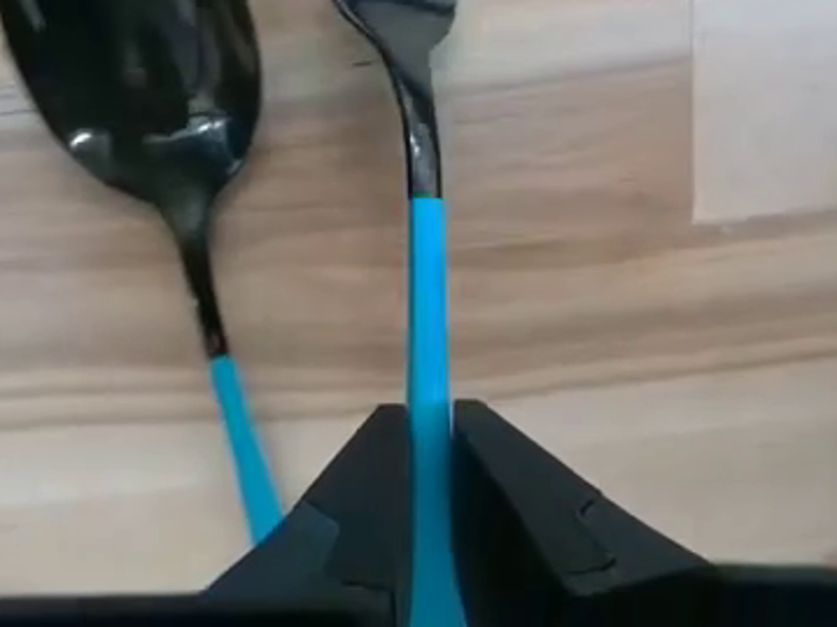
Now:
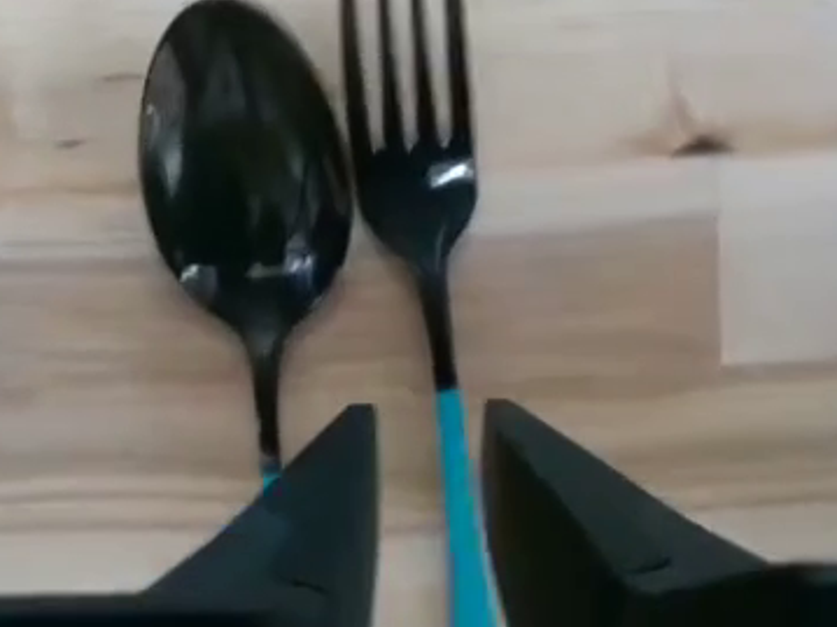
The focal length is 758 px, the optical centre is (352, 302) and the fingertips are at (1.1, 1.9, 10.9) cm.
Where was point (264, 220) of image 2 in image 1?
[156, 76]
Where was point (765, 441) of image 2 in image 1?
[736, 303]
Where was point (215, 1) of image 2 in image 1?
out of view
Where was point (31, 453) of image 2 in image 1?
out of view
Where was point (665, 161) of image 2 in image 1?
out of view
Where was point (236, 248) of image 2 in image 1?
[129, 112]
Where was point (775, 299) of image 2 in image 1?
[752, 148]
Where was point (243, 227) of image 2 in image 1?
[133, 87]
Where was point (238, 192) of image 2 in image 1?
[120, 45]
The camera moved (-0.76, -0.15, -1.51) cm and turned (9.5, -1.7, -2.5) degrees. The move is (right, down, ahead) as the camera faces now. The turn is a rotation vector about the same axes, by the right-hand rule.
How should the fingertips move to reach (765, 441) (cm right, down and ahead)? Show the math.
In image 1: (736, 303)
Lens distortion: small
Without the rotation = (736, 303) rotated by (-9.5, 1.7, 2.5) degrees = (768, 449)
Disparity in y = 449 − 441 = 8 px, too small to triangulate
Depth ≈ 16.1 cm
Right of the camera = (x − centre x) × depth / focal length = (765 − 352) × 16.1 / 758 = 8.8 cm
Down from the camera = (y − centre y) × depth / focal length = (441 − 302) × 16.1 / 758 = 3.0 cm
Offset = (right, down, depth) − fingertips = (8.8, 3.0, 16.1) − (1.1, 1.9, 10.9) = (7.7, 1.1, 5.2) cm
Between the fingers? no
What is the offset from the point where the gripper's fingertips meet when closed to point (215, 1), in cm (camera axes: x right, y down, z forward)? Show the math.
In image 1: out of view, so can't triangulate
Depth ≈ 14.2 cm
Right of the camera = (x − centre x) × depth / focal length = (215 − 352) × 14.2 / 758 = -2.6 cm
Down from the camera = (y − centre y) × depth / focal length = (1 − 302) × 14.2 / 758 = -5.6 cm
Offset = (right, down, depth) − fingertips = (-2.6, -5.6, 14.2) − (1.1, 1.9, 10.9) = (-3.7, -7.5, 3.3) cm
Between the fingers? no
